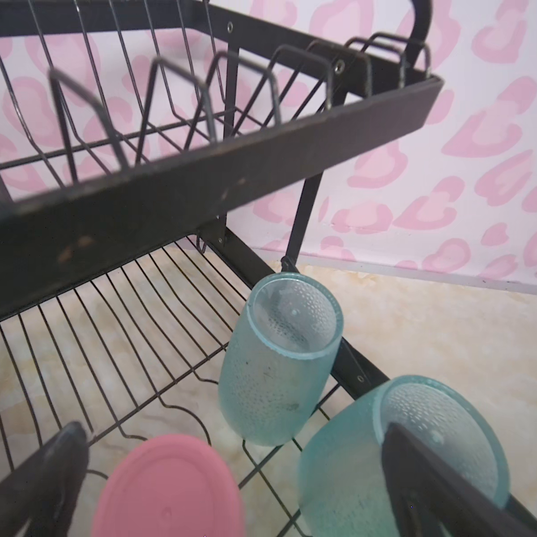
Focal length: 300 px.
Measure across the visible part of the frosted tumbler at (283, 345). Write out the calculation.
Actual size ≈ 12.9 cm
Endpoints: (246, 440), (311, 278)
Size in the image = √((311 - 246)² + (440 - 278)²) = 175 px
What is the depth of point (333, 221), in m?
0.403
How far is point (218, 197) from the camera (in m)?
0.074
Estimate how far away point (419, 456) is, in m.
0.075
